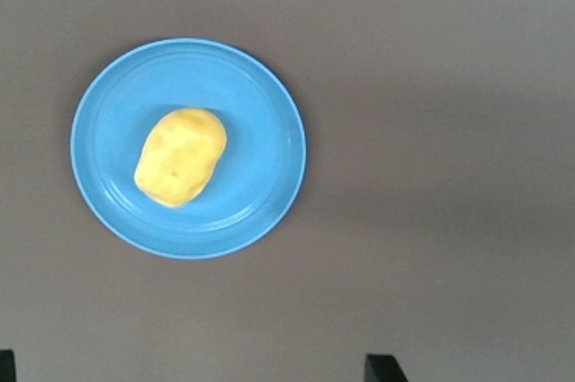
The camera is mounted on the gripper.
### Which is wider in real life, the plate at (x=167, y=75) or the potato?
The plate

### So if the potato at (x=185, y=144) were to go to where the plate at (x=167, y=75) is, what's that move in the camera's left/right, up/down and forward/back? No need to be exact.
Left 0.02 meters, up 0.06 meters and forward 0.03 meters

